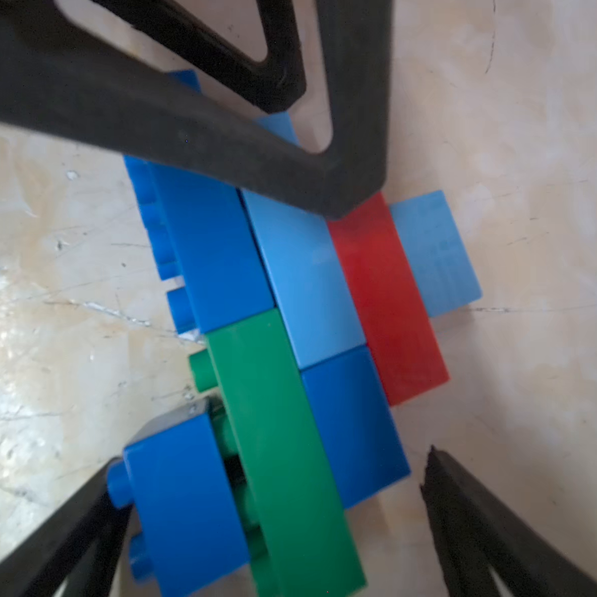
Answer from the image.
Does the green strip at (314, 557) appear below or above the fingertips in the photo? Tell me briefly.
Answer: The green strip at (314, 557) appears below the fingertips in the photo.
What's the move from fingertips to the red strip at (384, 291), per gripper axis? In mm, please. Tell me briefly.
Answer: 28mm right, 47mm up and 18mm forward from the fingertips.
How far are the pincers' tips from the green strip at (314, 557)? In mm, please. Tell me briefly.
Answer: Something like 21mm.
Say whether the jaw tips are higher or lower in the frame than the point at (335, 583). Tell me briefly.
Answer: In the frame, the jaw tips appear higher than the point at (335, 583).
